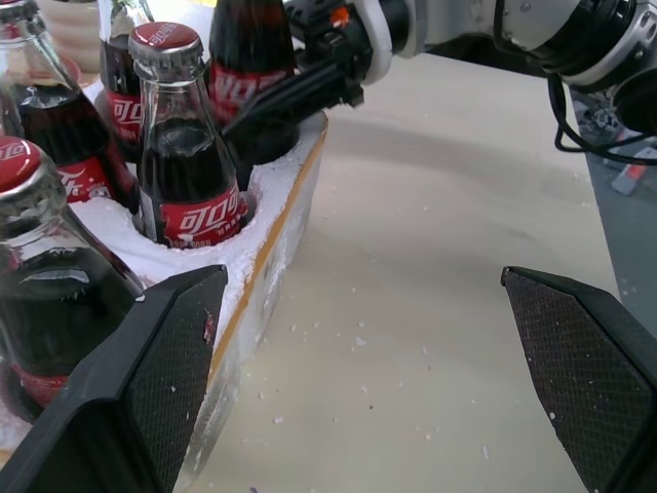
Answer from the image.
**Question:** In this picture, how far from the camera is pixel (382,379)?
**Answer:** 26.4 cm

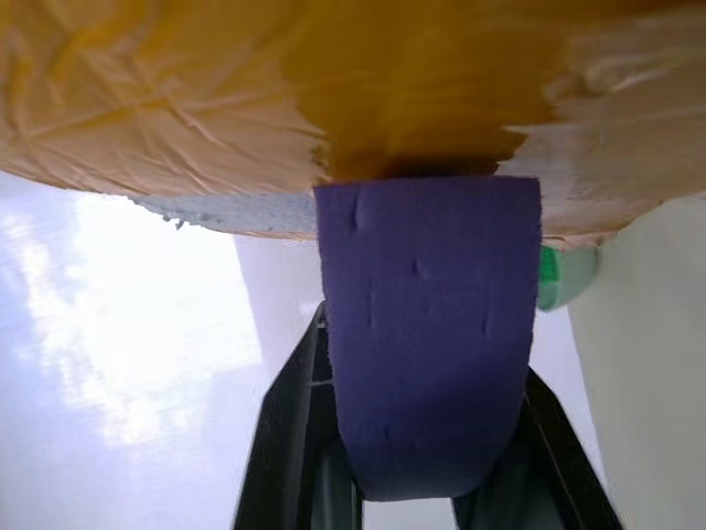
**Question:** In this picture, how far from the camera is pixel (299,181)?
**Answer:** 6.8 cm

